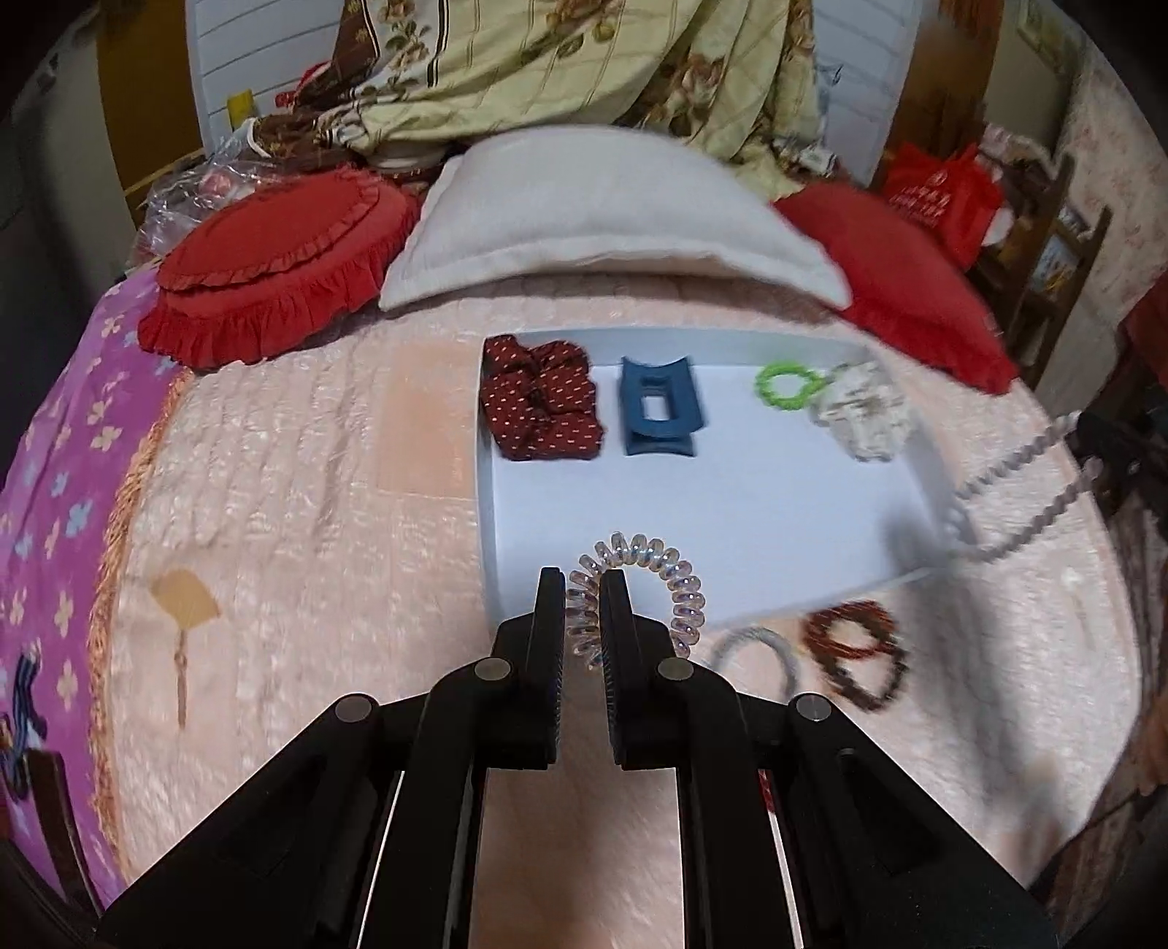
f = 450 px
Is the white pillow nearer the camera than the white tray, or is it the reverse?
white tray
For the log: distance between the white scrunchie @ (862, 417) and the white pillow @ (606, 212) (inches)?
10.2
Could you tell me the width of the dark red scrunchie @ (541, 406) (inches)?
2.8
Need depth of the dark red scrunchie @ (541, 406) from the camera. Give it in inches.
10.6
